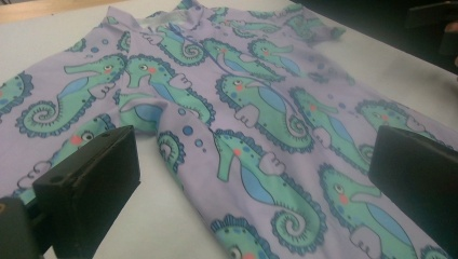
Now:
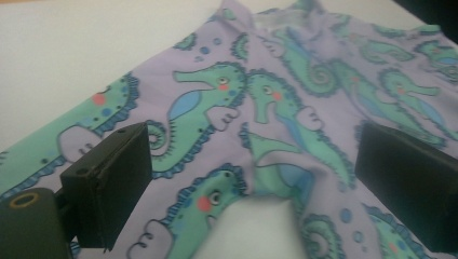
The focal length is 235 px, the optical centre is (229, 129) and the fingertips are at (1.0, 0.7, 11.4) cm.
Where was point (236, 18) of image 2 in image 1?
[118, 22]
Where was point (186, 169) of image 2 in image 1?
[71, 128]
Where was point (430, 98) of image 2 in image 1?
[288, 54]
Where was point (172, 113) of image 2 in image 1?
[61, 94]
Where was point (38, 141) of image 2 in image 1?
out of view
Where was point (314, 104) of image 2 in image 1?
[185, 71]
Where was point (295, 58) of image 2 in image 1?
[171, 43]
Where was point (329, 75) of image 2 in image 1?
[199, 49]
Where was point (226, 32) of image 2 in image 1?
[112, 34]
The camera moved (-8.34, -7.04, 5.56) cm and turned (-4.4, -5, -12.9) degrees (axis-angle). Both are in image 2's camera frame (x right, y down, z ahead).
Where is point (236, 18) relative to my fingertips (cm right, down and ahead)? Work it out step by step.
Match in image 1: (118, 22)
Lens distortion: small
Without the rotation = (118, 22) rotated by (4.4, 5, 12.9) degrees = (166, -17)
Disparity in x = 166 - 236 = -70 px
Pixels from centre = 166 - 229 = -63 px
Depth = (focal length · move right - pixels from centre · move ahead) / disparity = (235 · (-8.34) - (-63) · 5.56) / (-70) = (-1959.9 - (-350.28)) / (-70) = -1609.62 / (-70) = 23.0 cm
Right of the camera = (x - centre x) · depth / focal length = (236 - 229) · 23.0 / 235 = 0.7 cm
Down from the camera = (y - centre y) · depth / focal length = (18 - 129) · 23.0 / 235 = -10.9 cm
Offset = (right, down, depth) - fingertips = (0.7, -10.9, 23.0) - (1.0, 0.7, 11.4) = (-0.3, -11.6, 11.6) cm
Between the fingers? no
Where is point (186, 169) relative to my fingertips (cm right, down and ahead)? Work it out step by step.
Match in image 1: (71, 128)
Lens distortion: small
Without the rotation = (71, 128) rotated by (4.4, 5, 12.9) degrees = (104, 79)
Disparity in y = 79 - 169 = -90 px
Pixels from centre = 79 - 129 = -50 px
Depth = (focal length · move down - pixels from centre · move ahead) / disparity = (235 · (-7.04) - (-50) · 5.56) / (-90) = (-1654.4 - (-278)) / (-90) = -1376.4 / (-90) = 15.3 cm
Right of the camera = (x - centre x) · depth / focal length = (186 - 229) · 15.3 / 235 = -2.8 cm
Down from the camera = (y - centre y) · depth / focal length = (169 - 129) · 15.3 / 235 = 2.6 cm
Offset = (right, down, depth) - fingertips = (-2.8, 2.6, 15.3) - (1.0, 0.7, 11.4) = (-3.8, 1.9, 3.9) cm
Between the fingers? no
